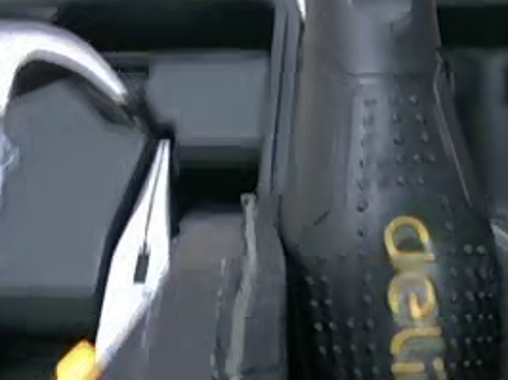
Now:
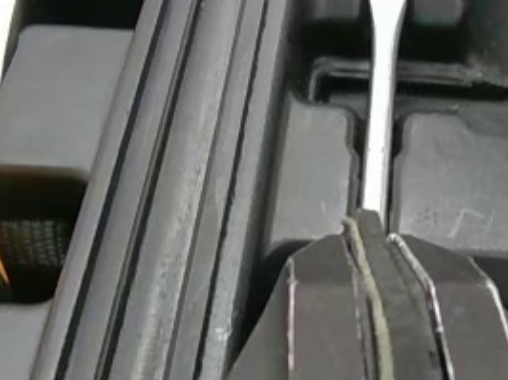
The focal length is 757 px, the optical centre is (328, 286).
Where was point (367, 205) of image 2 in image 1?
hidden
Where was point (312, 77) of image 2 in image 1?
hidden
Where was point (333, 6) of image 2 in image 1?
hidden
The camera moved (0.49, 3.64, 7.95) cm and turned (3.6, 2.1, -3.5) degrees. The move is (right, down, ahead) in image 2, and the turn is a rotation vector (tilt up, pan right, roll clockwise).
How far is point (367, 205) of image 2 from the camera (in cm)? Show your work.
In image 1: hidden, so can't triangulate
Depth by eye: about 12.0 cm
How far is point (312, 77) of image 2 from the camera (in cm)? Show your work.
In image 1: hidden, so can't triangulate
Depth by eye: about 14.8 cm
